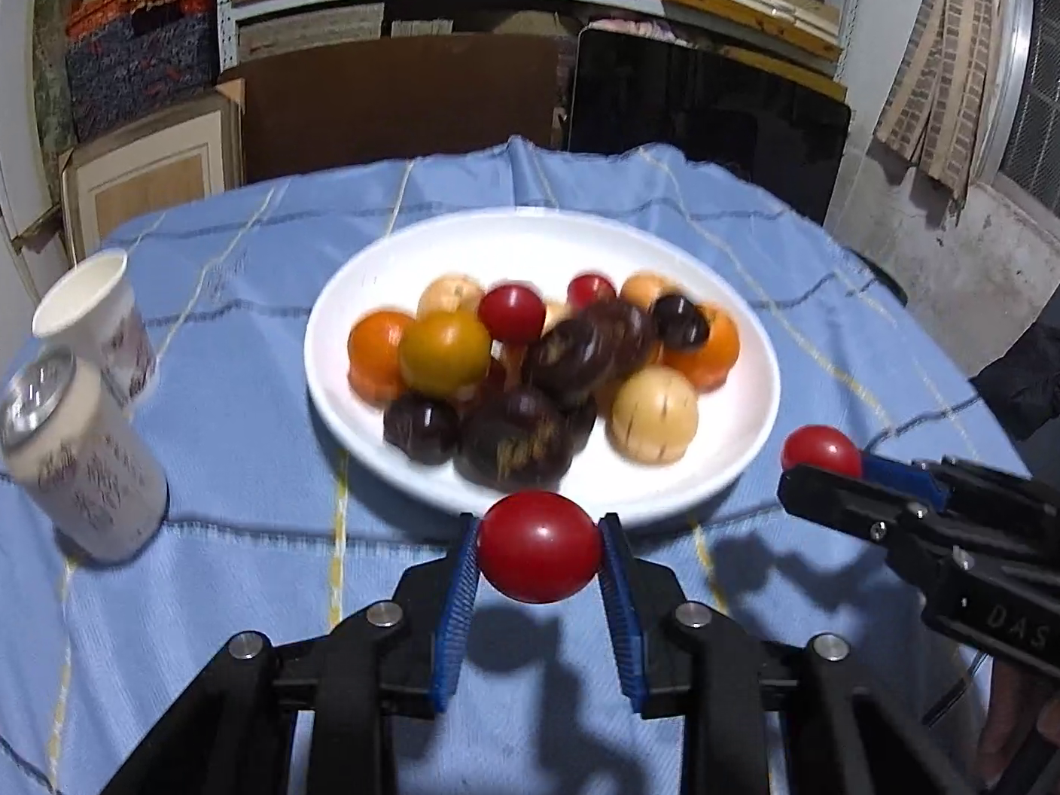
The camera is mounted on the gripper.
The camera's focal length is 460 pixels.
Do you have the red tomato in sight? True or false?
True

Locate a pale yellow fruit with one point.
653,414

Locate a white oval plate and estimate the distance from the camera (centimeters).
738,445, 19.9 cm

Where in the image do you see a blue cloth, and how far from the camera (in centimeters)?
242,461, 19.5 cm

